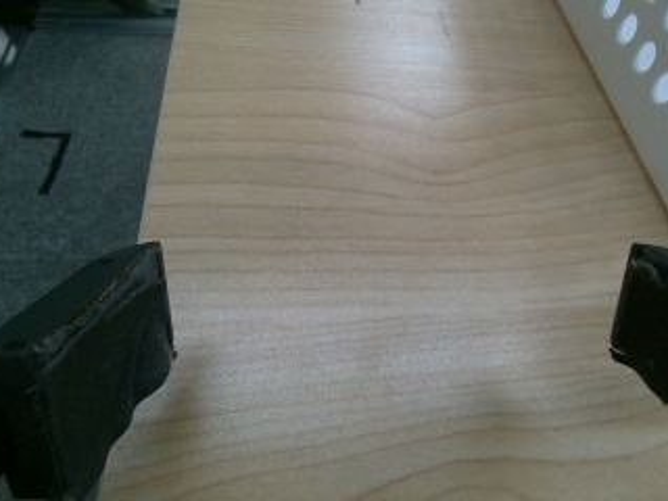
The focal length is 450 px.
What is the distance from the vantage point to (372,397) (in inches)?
4.21

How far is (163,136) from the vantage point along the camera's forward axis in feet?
0.466

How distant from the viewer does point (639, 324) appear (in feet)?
0.264

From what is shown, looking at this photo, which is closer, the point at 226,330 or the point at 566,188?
the point at 226,330

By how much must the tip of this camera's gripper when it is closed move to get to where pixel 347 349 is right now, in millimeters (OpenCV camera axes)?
(-9, 23, 1)

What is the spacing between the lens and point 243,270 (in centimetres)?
12.1

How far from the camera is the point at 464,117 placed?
6.21 inches

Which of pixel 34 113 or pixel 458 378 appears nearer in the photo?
pixel 458 378

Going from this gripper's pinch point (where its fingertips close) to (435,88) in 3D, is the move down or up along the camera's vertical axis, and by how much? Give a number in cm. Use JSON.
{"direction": "up", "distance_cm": 6.1}

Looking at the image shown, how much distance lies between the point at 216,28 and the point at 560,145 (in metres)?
0.133

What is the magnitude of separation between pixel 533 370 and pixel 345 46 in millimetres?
131

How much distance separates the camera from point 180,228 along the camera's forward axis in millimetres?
126

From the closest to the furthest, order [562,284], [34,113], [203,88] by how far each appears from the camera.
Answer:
[562,284] → [203,88] → [34,113]

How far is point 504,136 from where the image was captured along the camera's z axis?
15.5 cm

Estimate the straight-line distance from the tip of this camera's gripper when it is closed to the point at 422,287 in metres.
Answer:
0.018

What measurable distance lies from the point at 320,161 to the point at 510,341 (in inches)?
3.01

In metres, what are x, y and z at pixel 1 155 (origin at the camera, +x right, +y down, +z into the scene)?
(-0.673, -0.192, 0.925)

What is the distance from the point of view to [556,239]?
0.135m

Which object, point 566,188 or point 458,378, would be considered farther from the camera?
point 566,188

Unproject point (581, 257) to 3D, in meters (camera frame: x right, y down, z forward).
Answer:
(0.073, 0.002, 0.132)

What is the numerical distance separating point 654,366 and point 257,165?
11.1 centimetres

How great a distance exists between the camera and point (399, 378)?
11.0cm

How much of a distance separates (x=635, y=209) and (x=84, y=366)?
6.20 inches

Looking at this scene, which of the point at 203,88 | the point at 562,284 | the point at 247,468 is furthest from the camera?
the point at 203,88

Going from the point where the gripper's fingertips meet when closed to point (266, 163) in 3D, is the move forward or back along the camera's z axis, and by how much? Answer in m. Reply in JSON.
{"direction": "forward", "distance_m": 0.029}

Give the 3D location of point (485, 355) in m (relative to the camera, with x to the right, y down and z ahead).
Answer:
(0.039, 0.027, 0.114)

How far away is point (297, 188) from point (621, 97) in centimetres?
12.2
